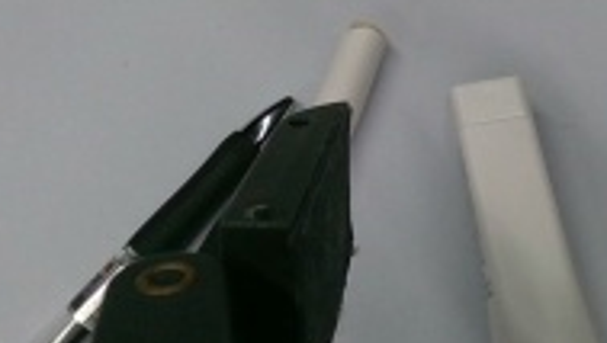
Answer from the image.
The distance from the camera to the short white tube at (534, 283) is 0.155 metres.
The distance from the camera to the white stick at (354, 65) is 0.191 metres.
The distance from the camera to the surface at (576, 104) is 0.189 metres.
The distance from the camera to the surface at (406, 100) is 0.195 metres.
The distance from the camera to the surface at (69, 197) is 0.198 metres.
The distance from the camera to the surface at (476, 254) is 0.180 metres.
